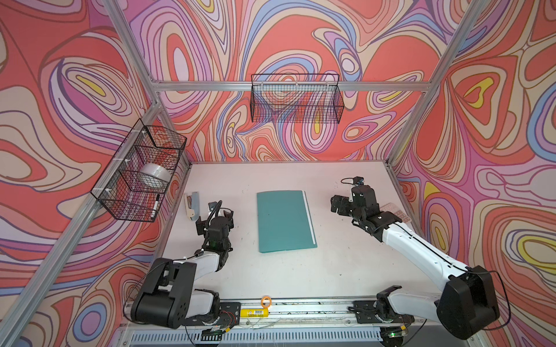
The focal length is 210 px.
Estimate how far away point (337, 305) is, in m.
0.785
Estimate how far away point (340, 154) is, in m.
1.260
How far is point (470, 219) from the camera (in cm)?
74.4
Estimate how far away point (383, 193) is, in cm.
110.4
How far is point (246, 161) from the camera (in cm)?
127.7
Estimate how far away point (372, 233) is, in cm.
59.9
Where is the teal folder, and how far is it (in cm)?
(285, 222), 97.9 cm
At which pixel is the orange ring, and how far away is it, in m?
(264, 297), 0.774 m
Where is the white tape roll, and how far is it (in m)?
(160, 171), 0.772 m
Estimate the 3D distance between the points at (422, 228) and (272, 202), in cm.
72.6
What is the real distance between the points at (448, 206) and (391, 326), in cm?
50.2
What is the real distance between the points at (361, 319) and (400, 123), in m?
0.930
